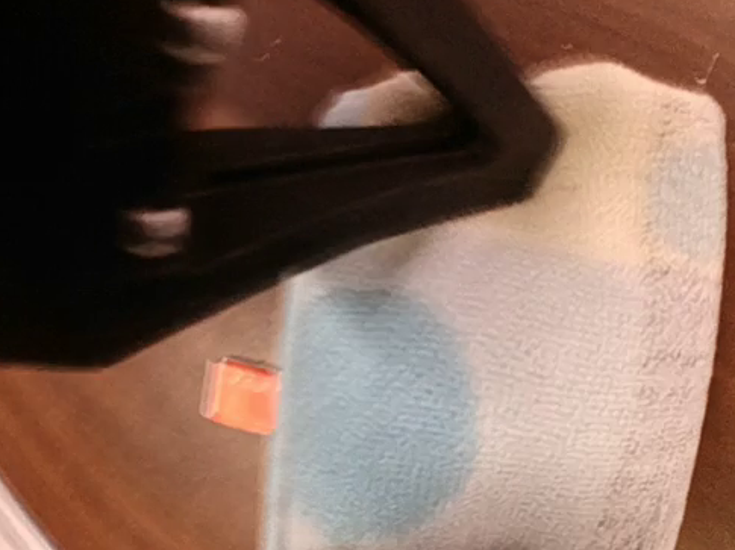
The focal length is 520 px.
Prompt: Between point <556, 25> and point <543, 267>, what's the distance?
(A) 15 cm (B) 5 cm (C) 7 cm (D) 10 cm
Response: (C) 7 cm

Prompt: How much distance separates the camera from point <556, 25>?
(A) 2 cm (B) 11 cm (C) 6 cm (D) 3 cm
Response: (B) 11 cm

Prompt: Depth estimate for point <659, 296>, please.
(A) 5 cm (B) 8 cm
Response: (B) 8 cm

